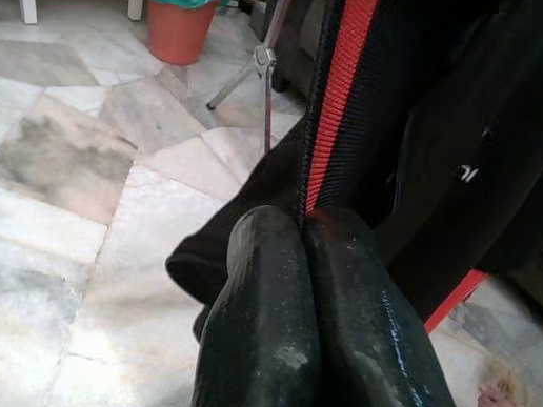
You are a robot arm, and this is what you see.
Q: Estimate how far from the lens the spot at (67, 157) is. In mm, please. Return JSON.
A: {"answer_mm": 1028}
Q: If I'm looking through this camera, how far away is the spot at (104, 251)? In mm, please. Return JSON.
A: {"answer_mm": 883}
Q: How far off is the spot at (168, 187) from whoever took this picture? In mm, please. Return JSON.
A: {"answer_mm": 1066}
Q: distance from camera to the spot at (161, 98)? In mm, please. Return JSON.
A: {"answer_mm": 1315}
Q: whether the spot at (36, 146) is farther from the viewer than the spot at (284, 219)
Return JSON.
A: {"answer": true}
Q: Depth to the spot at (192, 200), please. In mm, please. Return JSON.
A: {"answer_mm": 1060}
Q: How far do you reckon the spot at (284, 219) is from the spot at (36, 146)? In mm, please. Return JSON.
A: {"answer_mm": 1110}
